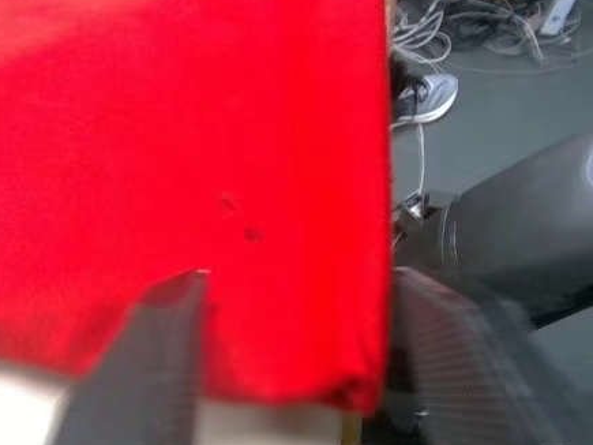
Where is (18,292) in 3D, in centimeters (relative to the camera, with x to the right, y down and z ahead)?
(-5.8, 1.5, 10.7)

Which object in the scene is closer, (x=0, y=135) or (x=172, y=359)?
(x=172, y=359)

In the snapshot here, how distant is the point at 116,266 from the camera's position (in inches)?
4.37

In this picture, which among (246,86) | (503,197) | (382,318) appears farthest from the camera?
(503,197)

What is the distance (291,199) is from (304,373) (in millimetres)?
41

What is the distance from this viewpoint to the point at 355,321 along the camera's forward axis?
99mm

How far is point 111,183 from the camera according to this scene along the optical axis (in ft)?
0.414

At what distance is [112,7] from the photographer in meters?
0.160

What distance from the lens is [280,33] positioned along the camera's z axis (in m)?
0.152

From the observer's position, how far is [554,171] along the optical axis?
27.3 cm

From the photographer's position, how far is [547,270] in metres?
0.277

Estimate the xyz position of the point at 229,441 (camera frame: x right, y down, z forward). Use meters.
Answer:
(-0.014, 0.046, 0.109)

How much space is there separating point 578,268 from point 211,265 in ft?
0.719

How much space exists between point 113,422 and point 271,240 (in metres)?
0.063

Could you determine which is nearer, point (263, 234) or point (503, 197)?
point (263, 234)

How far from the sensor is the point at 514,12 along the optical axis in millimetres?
1299

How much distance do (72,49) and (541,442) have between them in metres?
0.148

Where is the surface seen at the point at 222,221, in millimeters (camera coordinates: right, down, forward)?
(-17, 0, 120)

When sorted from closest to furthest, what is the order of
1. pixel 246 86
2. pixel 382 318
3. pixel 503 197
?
pixel 382 318 < pixel 246 86 < pixel 503 197

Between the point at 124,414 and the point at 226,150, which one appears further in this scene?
the point at 226,150

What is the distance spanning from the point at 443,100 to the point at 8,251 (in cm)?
114.7

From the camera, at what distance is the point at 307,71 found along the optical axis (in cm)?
14.3
